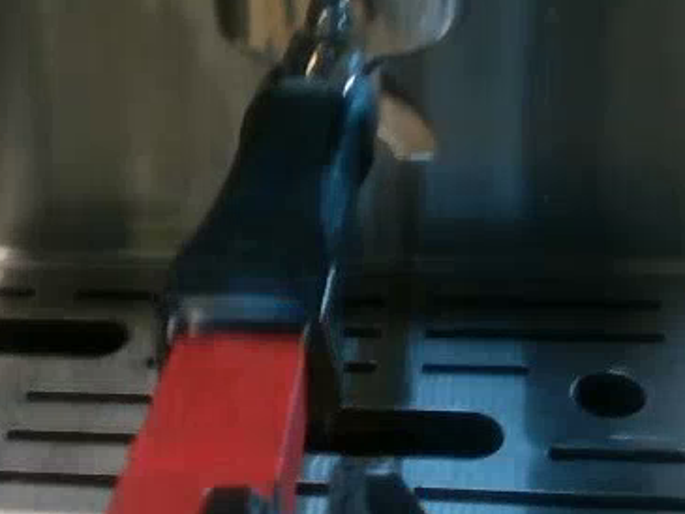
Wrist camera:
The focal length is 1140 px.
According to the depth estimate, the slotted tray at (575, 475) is 28cm from the camera.
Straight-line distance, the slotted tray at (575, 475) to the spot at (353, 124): 11cm.
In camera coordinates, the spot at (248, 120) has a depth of 21cm.
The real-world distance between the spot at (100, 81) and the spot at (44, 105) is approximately 2cm.
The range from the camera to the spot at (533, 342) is 32cm.
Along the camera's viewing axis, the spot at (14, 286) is 36cm out.
